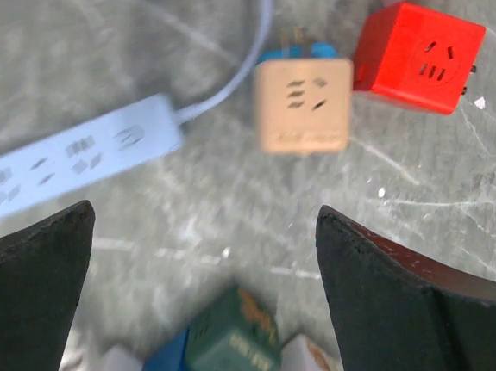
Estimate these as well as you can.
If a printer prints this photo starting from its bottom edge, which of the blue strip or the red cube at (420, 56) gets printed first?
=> the blue strip
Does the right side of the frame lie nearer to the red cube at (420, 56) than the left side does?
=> yes
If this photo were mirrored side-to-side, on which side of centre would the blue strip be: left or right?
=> right
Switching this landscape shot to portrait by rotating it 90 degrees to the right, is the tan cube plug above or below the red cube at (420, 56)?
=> above
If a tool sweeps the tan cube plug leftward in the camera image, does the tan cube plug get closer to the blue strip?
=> yes
